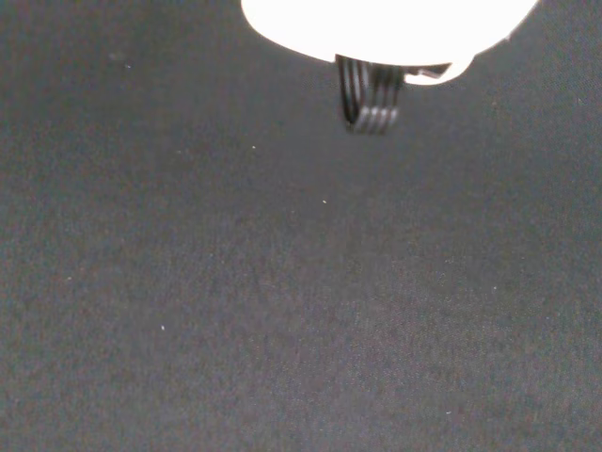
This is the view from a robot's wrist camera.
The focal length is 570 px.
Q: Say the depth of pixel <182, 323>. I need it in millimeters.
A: 239 mm.
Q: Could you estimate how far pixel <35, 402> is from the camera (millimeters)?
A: 245 mm.
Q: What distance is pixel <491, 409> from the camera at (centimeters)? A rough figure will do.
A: 24 cm.
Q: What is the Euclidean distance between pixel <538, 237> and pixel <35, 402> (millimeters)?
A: 218 mm.
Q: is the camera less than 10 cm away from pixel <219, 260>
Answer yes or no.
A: No.
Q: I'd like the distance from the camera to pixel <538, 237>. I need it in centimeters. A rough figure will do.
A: 23 cm.
